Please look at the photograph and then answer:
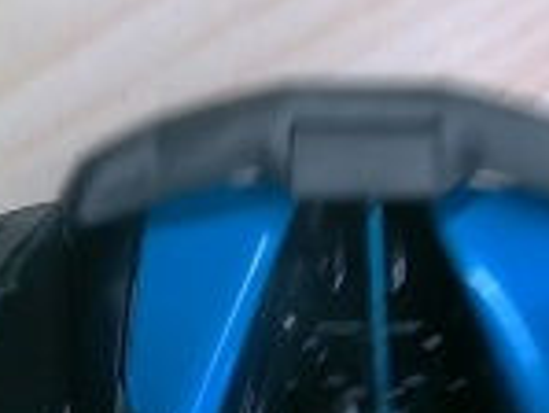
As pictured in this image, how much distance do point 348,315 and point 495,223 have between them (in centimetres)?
1.8

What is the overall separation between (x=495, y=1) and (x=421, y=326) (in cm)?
7.8

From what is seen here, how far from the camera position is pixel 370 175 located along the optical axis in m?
0.08

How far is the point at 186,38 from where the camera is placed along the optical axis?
13.4 cm

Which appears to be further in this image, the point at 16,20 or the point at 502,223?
the point at 16,20

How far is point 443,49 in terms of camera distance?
13.4 centimetres

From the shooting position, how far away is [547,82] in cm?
13.2

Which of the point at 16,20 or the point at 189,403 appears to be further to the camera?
the point at 16,20

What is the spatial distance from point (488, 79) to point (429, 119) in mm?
53

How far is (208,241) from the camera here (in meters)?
0.08

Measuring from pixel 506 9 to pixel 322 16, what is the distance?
32 mm

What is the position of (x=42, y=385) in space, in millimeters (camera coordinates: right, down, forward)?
(-24, 18, 82)

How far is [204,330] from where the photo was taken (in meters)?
0.08

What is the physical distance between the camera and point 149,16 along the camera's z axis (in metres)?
0.14

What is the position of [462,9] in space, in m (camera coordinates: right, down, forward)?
(0.032, -0.034, 0.137)

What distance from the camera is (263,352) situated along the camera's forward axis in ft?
0.26

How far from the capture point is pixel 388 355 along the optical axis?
3.15 inches

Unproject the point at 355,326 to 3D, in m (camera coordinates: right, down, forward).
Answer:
(0.008, 0.012, 0.081)

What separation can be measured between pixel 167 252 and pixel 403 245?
2.4 cm

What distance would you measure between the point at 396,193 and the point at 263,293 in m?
0.02
